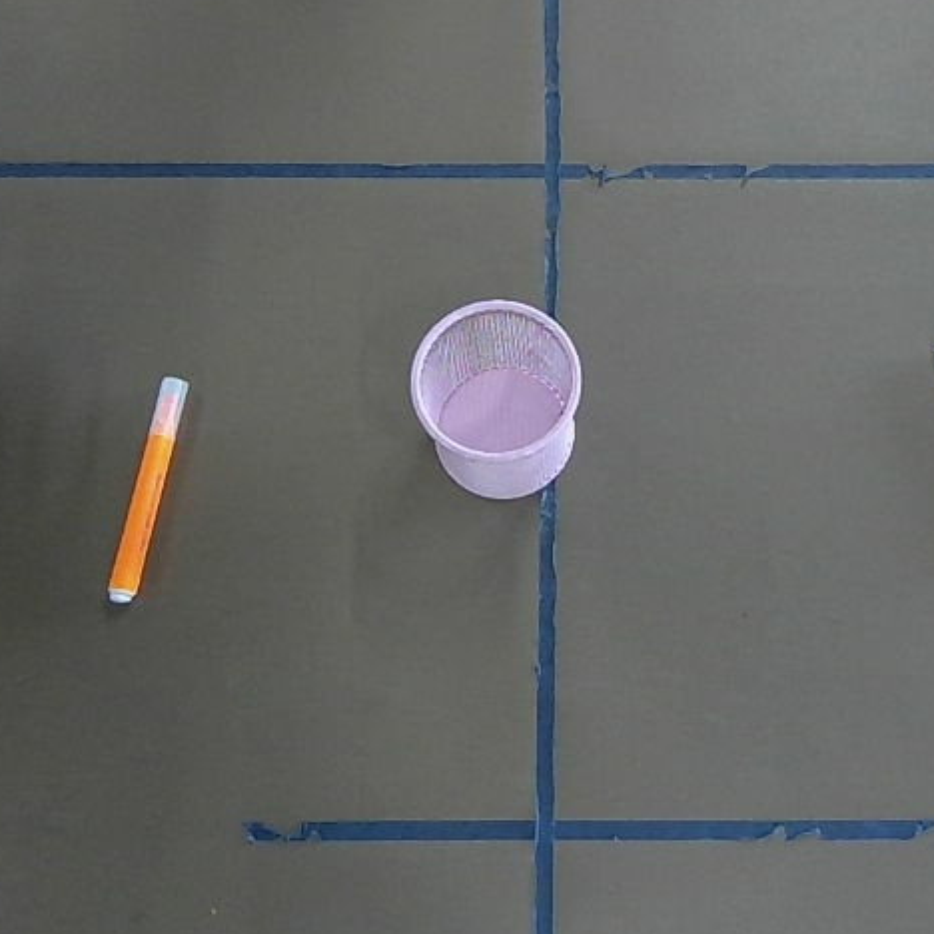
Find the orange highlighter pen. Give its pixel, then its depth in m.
(138, 527), 0.803 m
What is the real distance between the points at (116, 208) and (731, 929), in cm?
56.5
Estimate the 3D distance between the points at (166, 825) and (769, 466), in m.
0.392
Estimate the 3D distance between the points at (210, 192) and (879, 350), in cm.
43.3
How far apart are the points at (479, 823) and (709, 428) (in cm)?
25.9
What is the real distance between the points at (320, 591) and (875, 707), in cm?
32.1
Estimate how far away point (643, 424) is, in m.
0.838
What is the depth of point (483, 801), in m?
0.763
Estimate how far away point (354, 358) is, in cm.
85.3
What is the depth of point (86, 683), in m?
0.786
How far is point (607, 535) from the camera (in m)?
0.818
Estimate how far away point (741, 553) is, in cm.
81.0
